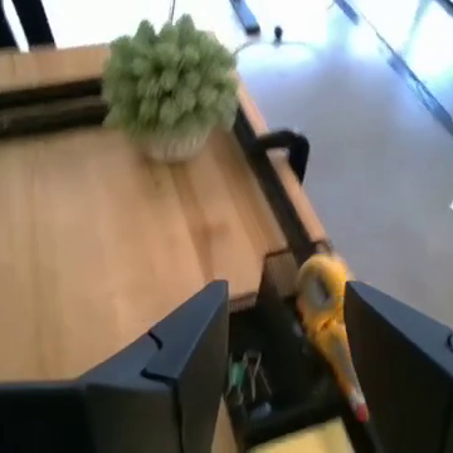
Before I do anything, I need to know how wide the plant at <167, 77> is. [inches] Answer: around 5.2 in
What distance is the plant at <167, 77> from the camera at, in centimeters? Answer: around 38.9 cm
